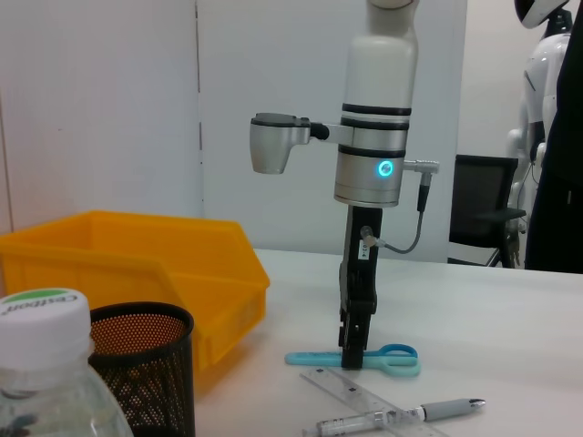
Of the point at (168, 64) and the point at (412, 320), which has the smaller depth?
The point at (412, 320).

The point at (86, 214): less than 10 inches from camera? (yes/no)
No.

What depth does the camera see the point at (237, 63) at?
33.5 inches.

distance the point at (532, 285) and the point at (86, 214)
21.8 inches.

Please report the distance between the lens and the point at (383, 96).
16.6 inches.

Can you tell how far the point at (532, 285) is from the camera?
28.4 inches.

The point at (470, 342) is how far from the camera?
22.0 inches.

